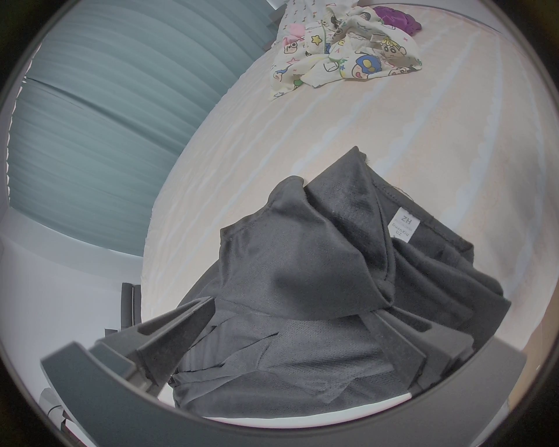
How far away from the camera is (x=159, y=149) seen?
43.39 inches

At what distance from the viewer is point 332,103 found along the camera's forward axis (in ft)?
0.584

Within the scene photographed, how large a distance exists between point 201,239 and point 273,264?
217 mm

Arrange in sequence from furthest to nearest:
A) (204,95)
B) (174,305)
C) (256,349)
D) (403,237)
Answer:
(204,95) → (174,305) → (256,349) → (403,237)

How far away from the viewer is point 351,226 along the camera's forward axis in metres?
0.106

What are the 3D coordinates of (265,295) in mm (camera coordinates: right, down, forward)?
(-11, 60, 119)

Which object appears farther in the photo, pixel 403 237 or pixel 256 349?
pixel 256 349

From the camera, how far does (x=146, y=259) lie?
0.730 m

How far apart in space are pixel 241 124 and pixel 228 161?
0.414ft

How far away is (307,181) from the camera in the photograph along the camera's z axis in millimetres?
164

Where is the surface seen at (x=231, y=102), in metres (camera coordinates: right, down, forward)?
(-0.211, -0.534, 0.544)

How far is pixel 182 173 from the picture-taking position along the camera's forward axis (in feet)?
2.076

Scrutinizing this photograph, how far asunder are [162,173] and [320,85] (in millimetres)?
1679

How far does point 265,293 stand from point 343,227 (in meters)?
0.083

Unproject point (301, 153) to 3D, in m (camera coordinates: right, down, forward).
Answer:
(0.029, -0.090, 0.184)

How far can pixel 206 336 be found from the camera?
18.2cm

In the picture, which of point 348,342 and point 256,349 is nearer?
point 348,342

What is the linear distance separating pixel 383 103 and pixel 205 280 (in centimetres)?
35.4

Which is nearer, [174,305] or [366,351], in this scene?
[366,351]

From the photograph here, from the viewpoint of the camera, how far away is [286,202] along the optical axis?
0.448 feet

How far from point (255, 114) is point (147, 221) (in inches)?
80.99

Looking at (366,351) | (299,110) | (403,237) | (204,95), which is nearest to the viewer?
(366,351)

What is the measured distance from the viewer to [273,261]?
126 millimetres
